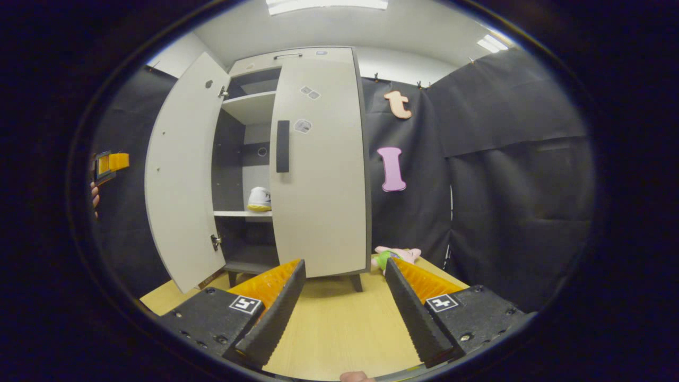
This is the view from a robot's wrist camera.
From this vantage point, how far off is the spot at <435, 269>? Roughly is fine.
approximately 0.58 meters

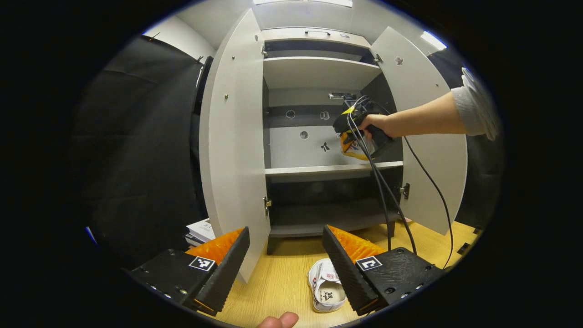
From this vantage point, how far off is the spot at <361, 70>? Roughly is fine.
approximately 0.40 meters

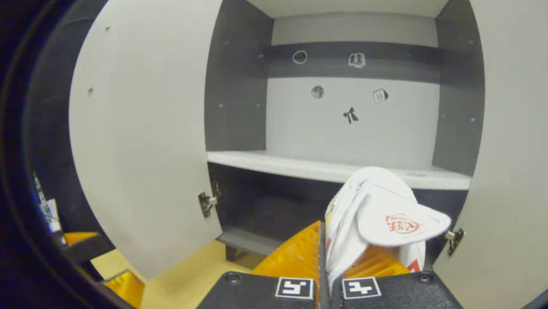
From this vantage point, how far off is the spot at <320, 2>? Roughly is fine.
approximately 0.40 meters

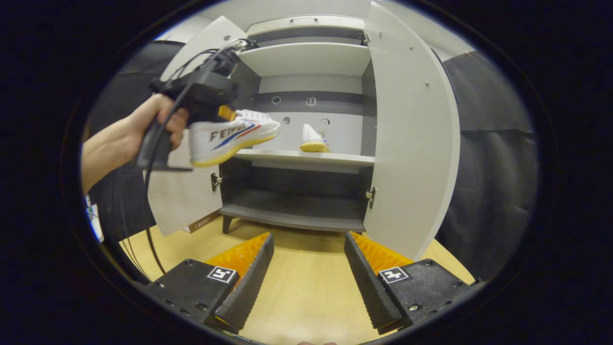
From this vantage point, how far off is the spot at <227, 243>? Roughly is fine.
approximately 0.41 meters

